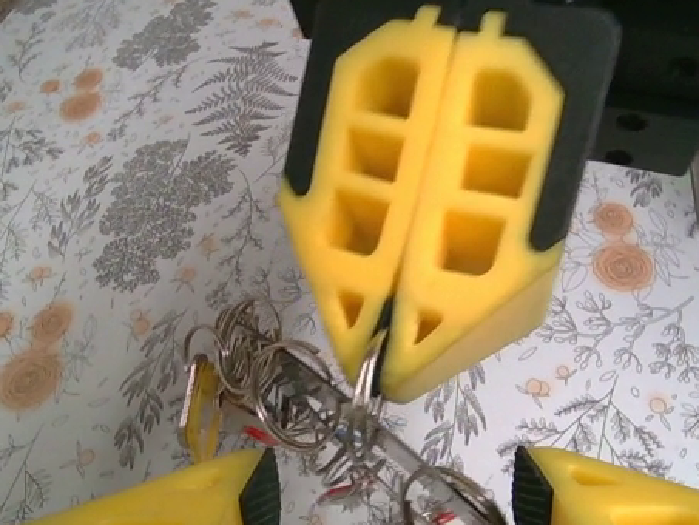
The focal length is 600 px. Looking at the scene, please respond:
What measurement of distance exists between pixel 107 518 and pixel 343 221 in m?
0.061

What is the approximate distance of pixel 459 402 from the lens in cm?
35.2

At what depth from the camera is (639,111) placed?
0.430 ft

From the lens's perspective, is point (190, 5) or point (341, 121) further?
point (190, 5)

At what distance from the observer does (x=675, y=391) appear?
335mm

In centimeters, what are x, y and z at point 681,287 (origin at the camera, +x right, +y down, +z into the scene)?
(21.3, 1.6, 37.2)

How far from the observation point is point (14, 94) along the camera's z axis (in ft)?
1.985

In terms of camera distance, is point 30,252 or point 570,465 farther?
point 30,252

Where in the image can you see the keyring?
[334, 426]

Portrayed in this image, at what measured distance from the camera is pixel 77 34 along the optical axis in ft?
2.143

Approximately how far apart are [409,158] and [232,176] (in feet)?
1.336

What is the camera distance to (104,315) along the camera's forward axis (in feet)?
1.409

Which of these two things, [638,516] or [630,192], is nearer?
[638,516]

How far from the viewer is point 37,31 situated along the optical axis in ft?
2.194

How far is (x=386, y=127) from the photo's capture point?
0.336 feet

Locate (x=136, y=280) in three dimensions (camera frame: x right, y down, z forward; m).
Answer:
(-0.153, 0.013, 0.444)

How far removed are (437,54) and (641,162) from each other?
74 millimetres

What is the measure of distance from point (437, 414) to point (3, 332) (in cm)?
30.8
